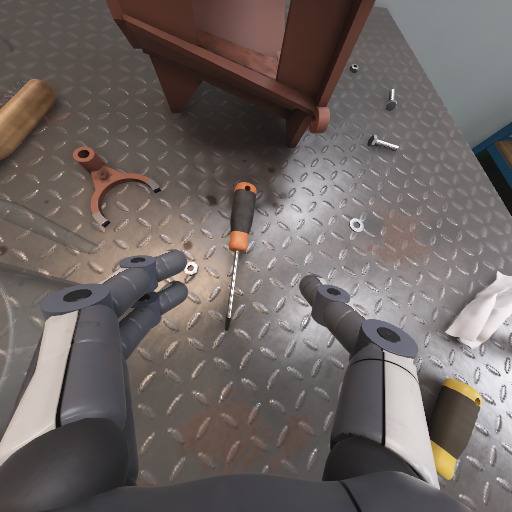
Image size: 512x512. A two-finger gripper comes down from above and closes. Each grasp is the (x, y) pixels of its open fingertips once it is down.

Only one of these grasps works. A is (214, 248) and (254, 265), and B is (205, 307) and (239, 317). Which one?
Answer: A

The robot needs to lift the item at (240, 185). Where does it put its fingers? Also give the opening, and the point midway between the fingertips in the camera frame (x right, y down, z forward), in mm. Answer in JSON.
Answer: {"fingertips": [[221, 252], [253, 256]], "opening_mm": 46, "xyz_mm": [-26, -2, 254]}

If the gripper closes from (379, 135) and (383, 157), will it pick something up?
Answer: Yes

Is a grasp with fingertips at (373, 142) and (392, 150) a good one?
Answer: No

